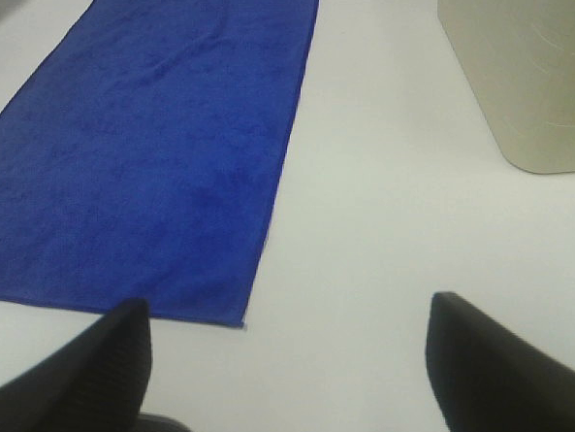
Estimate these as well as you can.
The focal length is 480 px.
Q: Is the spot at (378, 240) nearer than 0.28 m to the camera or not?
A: no
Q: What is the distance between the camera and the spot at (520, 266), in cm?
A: 37.9 cm.
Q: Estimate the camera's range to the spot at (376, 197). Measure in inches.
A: Its depth is about 16.7 in.
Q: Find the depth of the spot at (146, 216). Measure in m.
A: Somewhere near 0.423 m.
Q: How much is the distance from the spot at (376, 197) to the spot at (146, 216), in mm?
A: The distance is about 201 mm.
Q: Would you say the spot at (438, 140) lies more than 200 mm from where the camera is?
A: yes
